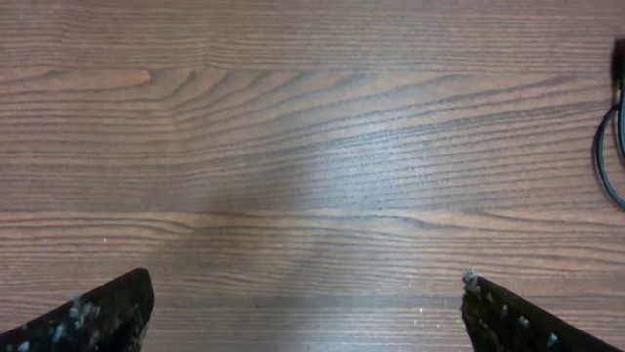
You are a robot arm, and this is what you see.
the point at (302, 73) depth (from camera): 0.282 meters
the point at (36, 263) depth: 0.269 meters
the point at (63, 46) depth value: 0.281 meters
